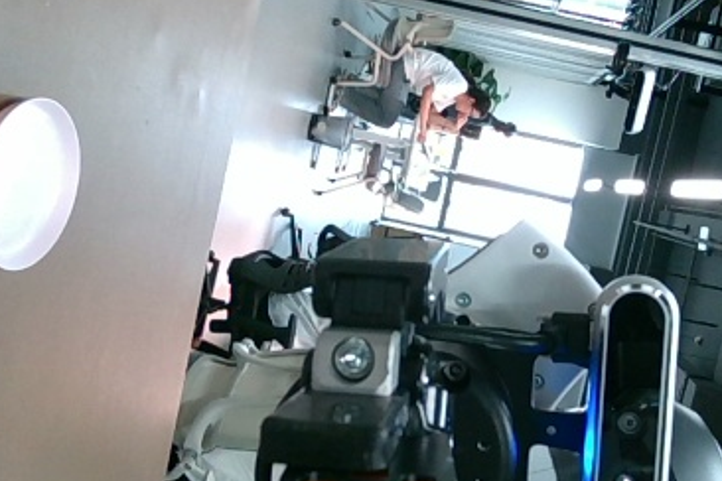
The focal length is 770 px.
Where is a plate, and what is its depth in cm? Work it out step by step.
Pixel: (22, 178)
Edges: (20, 101), (20, 269)
Size in the image = 269 - 101 = 168 px
Real size ≈ 18.7 cm
Depth = focal length * real size / size in the image = 770 * 18.7 / 168 = 85.7 cm
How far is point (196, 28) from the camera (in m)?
1.232
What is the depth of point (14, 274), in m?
0.861
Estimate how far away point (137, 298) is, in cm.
123.1
